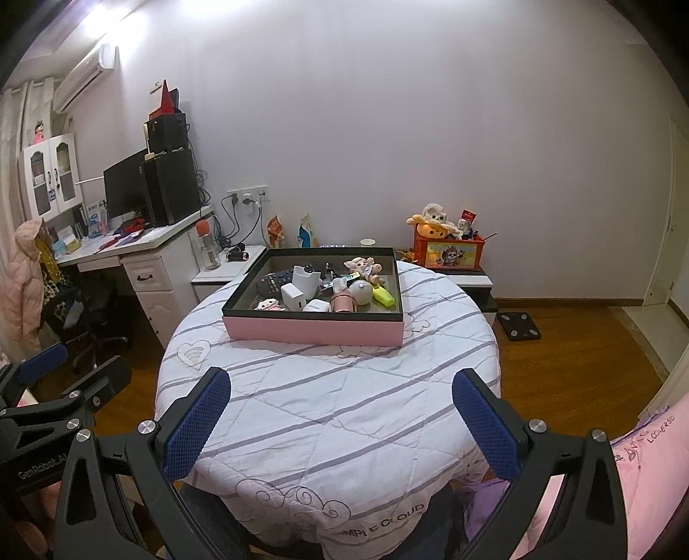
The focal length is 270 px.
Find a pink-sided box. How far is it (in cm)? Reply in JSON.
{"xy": [371, 325], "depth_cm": 37.2}
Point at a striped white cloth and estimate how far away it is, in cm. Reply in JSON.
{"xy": [331, 446], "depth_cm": 25.7}
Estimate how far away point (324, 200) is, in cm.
133.5
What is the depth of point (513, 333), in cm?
132.2
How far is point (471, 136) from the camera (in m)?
1.05
